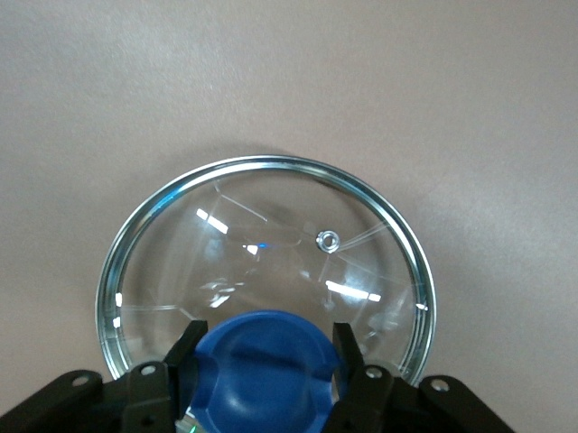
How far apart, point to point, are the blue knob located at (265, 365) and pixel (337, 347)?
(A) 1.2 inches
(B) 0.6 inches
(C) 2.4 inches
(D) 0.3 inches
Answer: (A) 1.2 inches
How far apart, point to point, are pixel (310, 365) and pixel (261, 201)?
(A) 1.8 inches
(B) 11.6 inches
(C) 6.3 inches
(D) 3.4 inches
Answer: (D) 3.4 inches
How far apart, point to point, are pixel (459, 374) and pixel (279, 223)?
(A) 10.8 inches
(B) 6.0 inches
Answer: (B) 6.0 inches
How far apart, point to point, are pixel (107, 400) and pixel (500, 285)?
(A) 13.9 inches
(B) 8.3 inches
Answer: (B) 8.3 inches
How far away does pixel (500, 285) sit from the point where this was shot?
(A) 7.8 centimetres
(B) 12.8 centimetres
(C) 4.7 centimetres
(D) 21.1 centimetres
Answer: (D) 21.1 centimetres
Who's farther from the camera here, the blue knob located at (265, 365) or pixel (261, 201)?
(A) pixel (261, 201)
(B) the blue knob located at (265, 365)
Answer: (A) pixel (261, 201)
